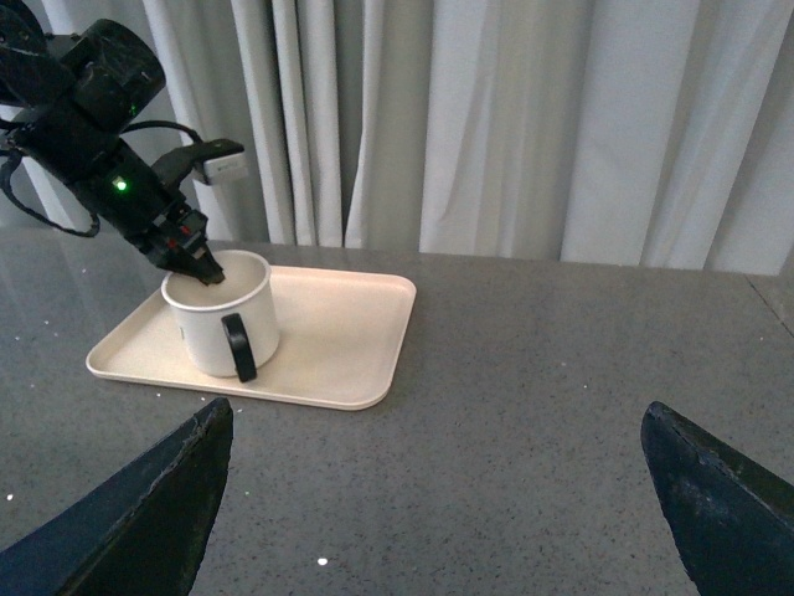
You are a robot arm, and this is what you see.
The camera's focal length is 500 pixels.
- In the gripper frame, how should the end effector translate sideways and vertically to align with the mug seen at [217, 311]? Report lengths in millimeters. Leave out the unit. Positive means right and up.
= -159, -142
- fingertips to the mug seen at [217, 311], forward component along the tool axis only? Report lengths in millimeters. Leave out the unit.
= 278
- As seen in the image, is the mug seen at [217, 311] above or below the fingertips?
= above
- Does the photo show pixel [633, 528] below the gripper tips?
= yes
